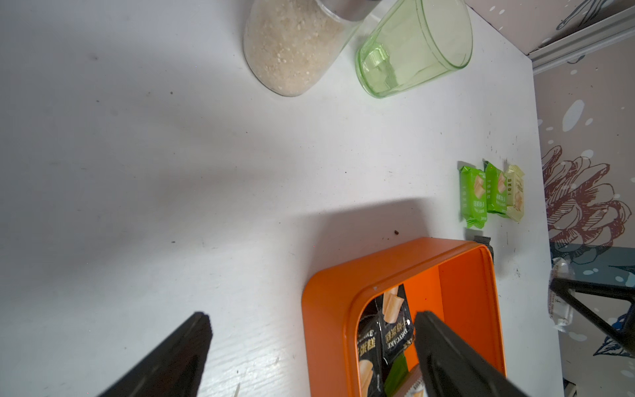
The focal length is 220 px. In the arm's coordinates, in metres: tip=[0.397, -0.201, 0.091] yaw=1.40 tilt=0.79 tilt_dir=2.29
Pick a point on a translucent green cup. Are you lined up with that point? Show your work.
Translucent green cup: at (417, 46)
Where the gripper would land, going straight down: (257, 281)
Gap right in the image ≈ 0.095 m
Gap up in the image ≈ 0.161 m
Image right, in the arm's axes = (cos(yaw), sin(yaw)) = (cos(1.40), sin(1.40)) = (0.170, 0.985)
Image up, in the arm's axes = (-sin(yaw), cos(yaw)) = (-0.985, 0.170)
Move = gap right * image right + gap up * image up = 0.095 * (0.170, 0.985) + 0.161 * (-0.985, 0.170) = (-0.142, 0.121) m
Target = tip + move = (0.397, -0.201) + (-0.142, 0.121) = (0.255, -0.080) m
Length of the move = sqrt((-0.142)^2 + 0.121^2) = 0.187 m
Lined up (within 0.02 m)? 0.187 >= 0.02, so no
